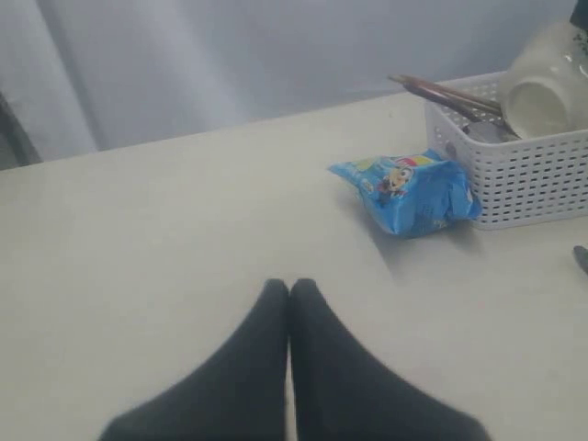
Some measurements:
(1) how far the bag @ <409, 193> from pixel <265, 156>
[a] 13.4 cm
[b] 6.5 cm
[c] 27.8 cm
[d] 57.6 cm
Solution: c
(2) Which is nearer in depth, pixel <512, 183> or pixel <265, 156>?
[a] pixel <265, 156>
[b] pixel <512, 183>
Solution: b
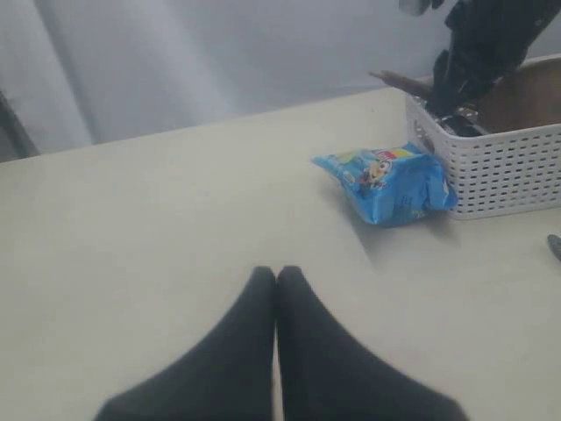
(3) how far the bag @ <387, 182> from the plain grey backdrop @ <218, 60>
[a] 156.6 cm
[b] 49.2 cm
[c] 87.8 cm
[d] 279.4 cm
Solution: b
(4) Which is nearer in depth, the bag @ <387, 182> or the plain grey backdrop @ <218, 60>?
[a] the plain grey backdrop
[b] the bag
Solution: b
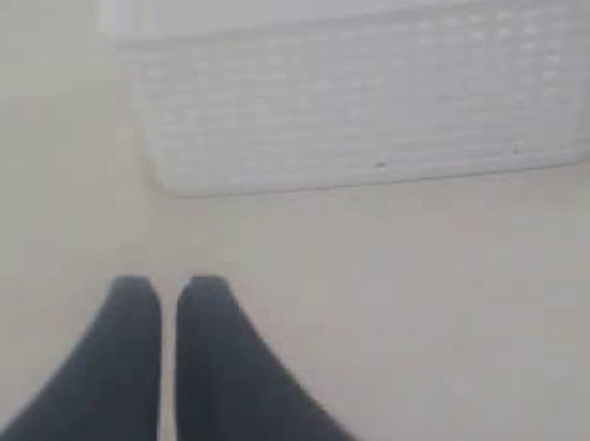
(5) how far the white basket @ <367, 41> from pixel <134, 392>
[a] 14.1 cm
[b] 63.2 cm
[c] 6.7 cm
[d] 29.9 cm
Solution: d
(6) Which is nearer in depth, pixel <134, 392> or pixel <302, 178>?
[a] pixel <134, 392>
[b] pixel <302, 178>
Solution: a
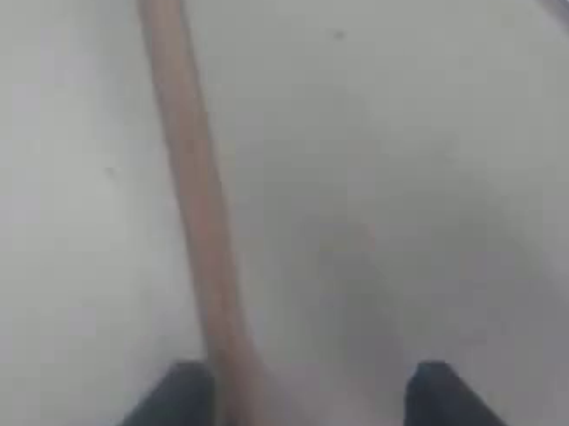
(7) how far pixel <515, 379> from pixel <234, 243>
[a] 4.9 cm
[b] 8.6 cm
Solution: a
